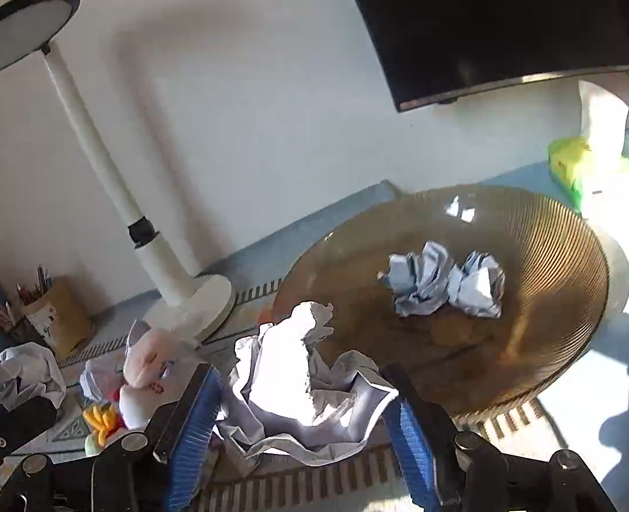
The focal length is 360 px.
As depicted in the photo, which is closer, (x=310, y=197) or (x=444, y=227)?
(x=444, y=227)

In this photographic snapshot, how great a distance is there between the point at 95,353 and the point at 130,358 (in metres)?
0.318

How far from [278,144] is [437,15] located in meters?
0.269

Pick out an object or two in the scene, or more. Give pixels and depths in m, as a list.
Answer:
- white crumpled paper [300, 391]: 0.097 m
- bowl [553, 286]: 0.249 m

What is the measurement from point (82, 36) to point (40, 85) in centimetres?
10.3

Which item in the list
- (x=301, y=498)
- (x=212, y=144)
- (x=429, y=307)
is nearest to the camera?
(x=301, y=498)

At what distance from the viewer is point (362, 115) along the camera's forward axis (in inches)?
18.16

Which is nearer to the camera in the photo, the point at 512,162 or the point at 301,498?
the point at 301,498

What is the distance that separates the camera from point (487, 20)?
1.023ft

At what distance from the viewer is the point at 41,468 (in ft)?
0.178

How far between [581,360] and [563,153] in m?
0.309

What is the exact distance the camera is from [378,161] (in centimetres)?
49.4

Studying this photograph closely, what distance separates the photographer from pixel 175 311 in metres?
0.466

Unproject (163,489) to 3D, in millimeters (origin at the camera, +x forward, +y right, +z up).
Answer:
(59, -32, -49)

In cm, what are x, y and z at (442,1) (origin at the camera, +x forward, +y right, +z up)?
(30.4, 14.4, 28.3)

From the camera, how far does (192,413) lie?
86mm

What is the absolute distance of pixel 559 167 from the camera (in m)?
0.396

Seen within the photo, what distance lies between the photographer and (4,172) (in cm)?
43.1
